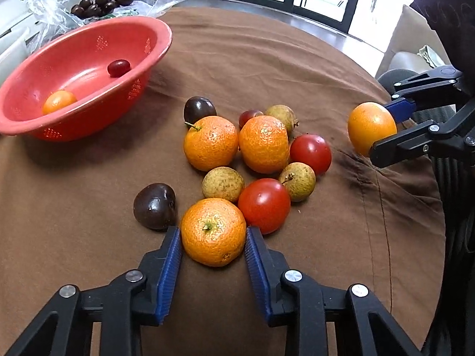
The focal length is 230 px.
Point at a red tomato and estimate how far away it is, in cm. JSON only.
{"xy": [264, 205], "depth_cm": 12.2}
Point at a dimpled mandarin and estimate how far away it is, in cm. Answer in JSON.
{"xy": [213, 231], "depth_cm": 11.1}
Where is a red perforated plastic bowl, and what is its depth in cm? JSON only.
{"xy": [81, 50], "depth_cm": 21.9}
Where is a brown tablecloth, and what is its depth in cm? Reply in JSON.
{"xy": [293, 50], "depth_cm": 27.3}
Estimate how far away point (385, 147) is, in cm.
10.9
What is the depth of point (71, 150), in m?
0.172
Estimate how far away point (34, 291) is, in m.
0.107
